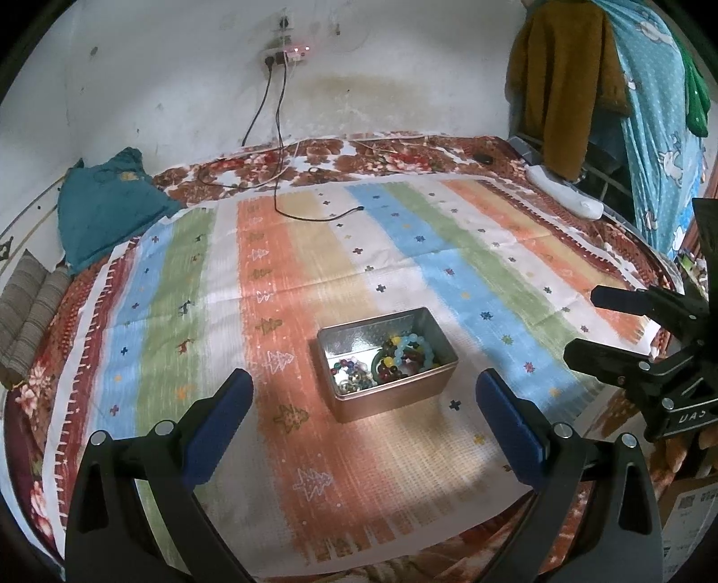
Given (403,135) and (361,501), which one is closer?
(361,501)

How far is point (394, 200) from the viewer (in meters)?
0.715

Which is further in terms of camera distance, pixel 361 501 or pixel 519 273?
pixel 519 273

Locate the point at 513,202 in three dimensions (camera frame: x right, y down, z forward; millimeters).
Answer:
(512, -319, 810)

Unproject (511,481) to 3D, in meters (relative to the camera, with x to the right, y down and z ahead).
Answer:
(0.159, 0.200, 0.216)

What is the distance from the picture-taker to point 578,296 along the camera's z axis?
0.467 m

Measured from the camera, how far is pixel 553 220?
744 mm

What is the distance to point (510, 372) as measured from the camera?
0.337 m

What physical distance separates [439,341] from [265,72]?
1.069 meters

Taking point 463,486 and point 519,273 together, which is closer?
point 463,486

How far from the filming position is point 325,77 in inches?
31.91

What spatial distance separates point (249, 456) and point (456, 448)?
225 millimetres

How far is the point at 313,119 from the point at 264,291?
2.758ft

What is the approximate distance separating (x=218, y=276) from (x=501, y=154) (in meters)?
1.231

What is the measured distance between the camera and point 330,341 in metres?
0.324

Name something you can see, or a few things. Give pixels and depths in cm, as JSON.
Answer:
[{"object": "tin", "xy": [387, 363], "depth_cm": 33.6}]

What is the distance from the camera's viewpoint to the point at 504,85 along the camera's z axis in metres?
0.978

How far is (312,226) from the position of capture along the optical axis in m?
0.598
